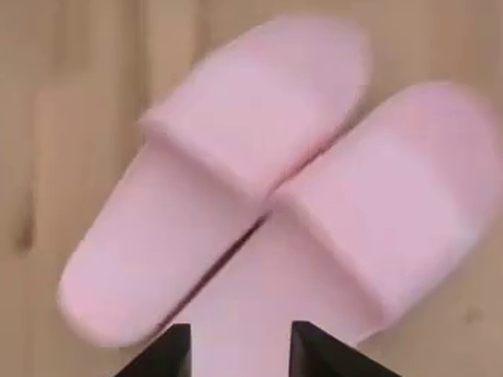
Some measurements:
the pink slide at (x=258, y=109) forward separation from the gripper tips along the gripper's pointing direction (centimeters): 19.9
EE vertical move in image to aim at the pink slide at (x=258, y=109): up
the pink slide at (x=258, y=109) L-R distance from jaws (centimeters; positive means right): +2.7
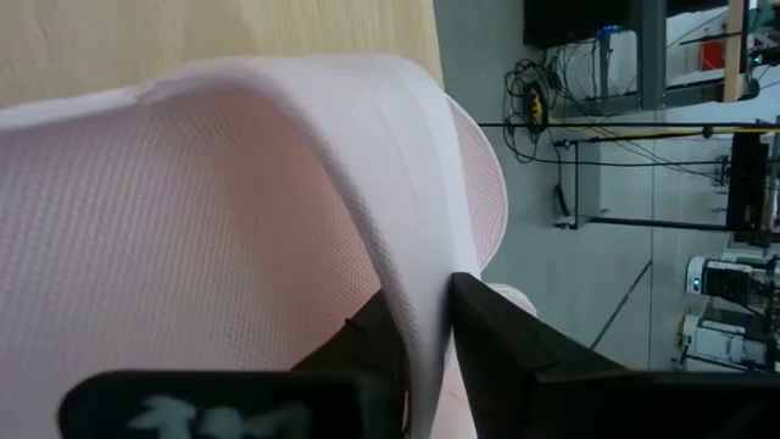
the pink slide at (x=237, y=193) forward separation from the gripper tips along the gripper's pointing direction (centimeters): 1.9
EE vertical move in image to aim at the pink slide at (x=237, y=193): up
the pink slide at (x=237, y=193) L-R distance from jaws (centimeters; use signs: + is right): -5.8
